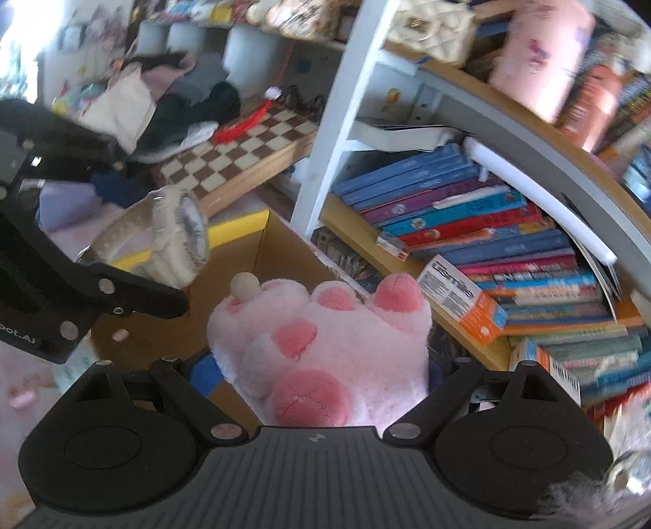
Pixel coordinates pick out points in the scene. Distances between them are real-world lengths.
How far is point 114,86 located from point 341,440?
617 millimetres

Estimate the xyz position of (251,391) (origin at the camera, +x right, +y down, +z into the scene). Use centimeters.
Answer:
(-2.0, 3.9, 9.1)

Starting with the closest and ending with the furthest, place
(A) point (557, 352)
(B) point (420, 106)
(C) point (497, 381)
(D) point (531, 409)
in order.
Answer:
(D) point (531, 409)
(C) point (497, 381)
(A) point (557, 352)
(B) point (420, 106)

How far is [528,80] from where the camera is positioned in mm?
204

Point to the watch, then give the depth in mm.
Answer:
[179, 236], 129 mm

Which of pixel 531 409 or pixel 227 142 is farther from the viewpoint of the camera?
pixel 227 142

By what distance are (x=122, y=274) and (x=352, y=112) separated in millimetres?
366

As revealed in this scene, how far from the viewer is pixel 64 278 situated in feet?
0.261

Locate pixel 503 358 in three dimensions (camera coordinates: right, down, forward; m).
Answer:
(0.280, 0.129, 0.372)

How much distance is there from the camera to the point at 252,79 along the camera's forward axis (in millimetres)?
663

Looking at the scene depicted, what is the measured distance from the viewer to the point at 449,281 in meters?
0.394

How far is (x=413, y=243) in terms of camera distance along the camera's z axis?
18.24 inches

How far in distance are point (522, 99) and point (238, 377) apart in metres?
0.344

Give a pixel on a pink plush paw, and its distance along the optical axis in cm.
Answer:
(325, 346), 9.1 cm

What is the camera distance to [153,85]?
1.422ft

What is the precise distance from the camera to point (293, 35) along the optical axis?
35.8 centimetres

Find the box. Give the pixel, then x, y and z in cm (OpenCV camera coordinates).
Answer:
[240,265], at (-8.4, -0.6, 34.0)

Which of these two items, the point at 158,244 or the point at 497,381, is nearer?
the point at 497,381

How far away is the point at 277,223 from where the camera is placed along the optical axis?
0.314 meters

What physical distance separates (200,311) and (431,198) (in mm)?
356
